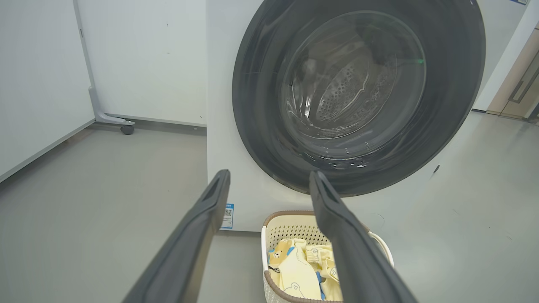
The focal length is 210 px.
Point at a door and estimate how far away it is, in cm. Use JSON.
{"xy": [261, 138], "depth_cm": 45.1}
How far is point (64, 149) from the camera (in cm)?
90.5
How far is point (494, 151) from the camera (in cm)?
159.8
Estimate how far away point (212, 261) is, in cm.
56.4
